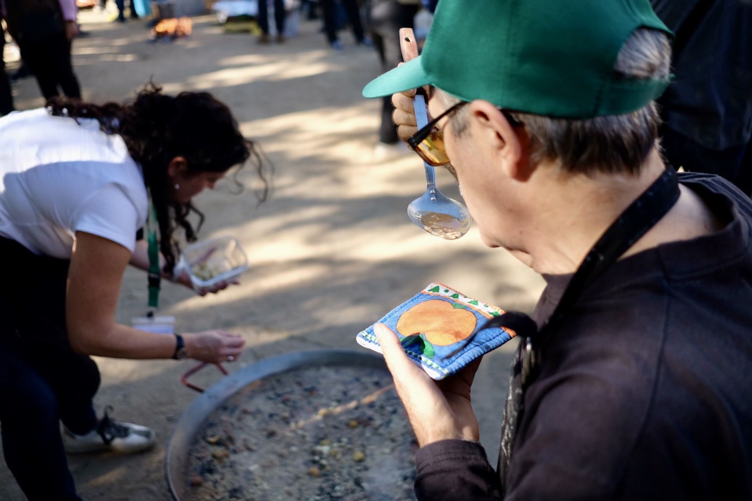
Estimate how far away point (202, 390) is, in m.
2.375
